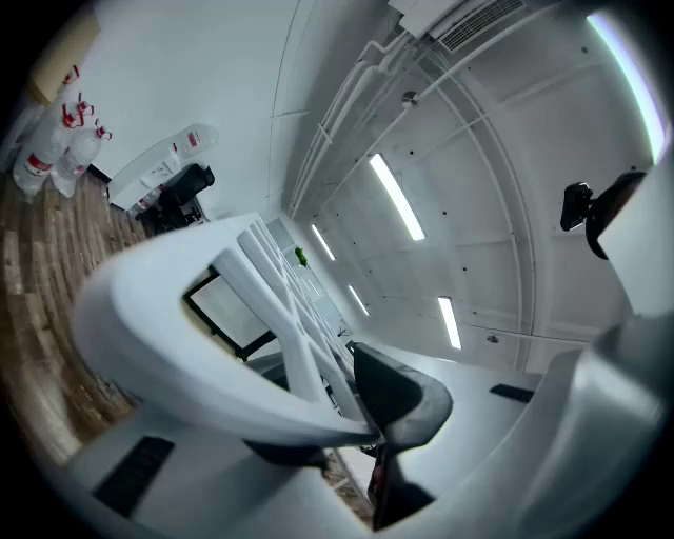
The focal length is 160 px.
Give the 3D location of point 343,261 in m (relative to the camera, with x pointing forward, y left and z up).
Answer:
(5.423, -0.218, 0.234)

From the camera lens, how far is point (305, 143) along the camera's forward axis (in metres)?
2.57

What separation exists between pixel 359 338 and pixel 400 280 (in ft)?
10.42

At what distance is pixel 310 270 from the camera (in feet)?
16.80

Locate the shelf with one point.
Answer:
(200,316)

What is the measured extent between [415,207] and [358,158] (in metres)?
1.46

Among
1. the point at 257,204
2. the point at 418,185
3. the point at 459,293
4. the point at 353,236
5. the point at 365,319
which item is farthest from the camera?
the point at 365,319

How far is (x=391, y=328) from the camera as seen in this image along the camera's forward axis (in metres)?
5.00

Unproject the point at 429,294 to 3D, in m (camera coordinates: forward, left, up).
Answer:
(3.413, -2.151, -0.608)

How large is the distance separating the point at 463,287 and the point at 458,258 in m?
0.66

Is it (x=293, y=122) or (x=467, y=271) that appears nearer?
(x=293, y=122)

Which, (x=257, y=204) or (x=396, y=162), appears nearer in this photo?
(x=396, y=162)

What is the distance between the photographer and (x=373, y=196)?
3100 millimetres

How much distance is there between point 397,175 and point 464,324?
11.273 ft

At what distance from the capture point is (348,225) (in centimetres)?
446.1

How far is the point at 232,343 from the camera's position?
68.7 centimetres

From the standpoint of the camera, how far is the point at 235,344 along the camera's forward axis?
69.8cm

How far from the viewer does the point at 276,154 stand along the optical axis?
2404 mm
